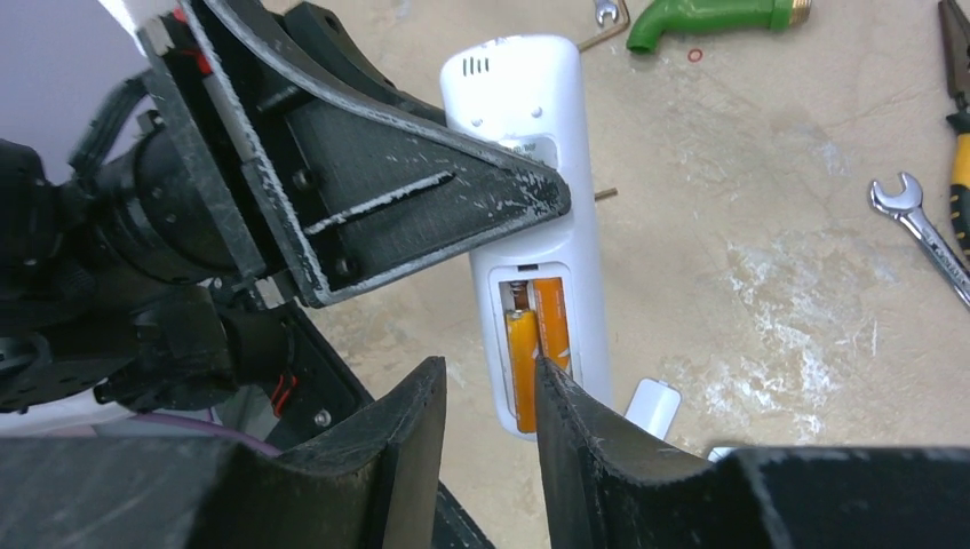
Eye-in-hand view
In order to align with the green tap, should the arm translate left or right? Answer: To grasp the green tap, the jaws have to slide right.
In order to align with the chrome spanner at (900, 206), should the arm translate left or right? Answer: To grasp the chrome spanner at (900, 206), the jaws have to slide right.
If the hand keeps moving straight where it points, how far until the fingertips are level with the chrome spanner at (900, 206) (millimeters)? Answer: The approach depth from the fingertips to the chrome spanner at (900, 206) is about 140 mm.
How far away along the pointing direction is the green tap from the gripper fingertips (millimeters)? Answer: The gripper's remaining advance to be level with the green tap is 260 mm.
